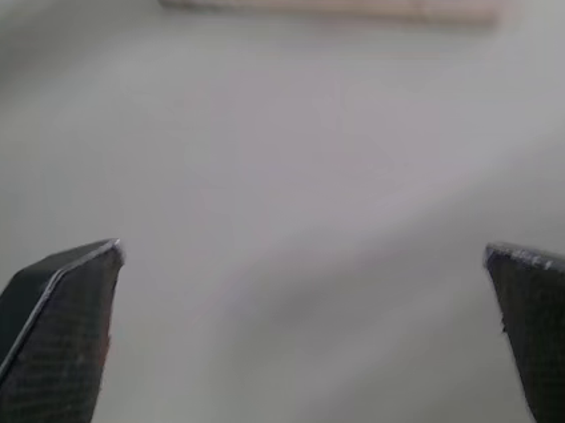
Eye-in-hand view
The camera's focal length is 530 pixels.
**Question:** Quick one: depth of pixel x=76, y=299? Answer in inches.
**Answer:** I'd say 3.0in.

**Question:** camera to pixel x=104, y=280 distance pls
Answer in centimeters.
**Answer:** 8.9cm, roughly.

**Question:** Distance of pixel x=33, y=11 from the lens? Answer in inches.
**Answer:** 12.4in or so.

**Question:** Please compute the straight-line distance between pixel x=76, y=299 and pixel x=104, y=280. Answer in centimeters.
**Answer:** Straight line: 1.3cm.

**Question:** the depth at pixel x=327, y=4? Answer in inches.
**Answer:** I'd estimate 9.4in.

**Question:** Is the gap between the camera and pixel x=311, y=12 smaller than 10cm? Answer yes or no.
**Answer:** No

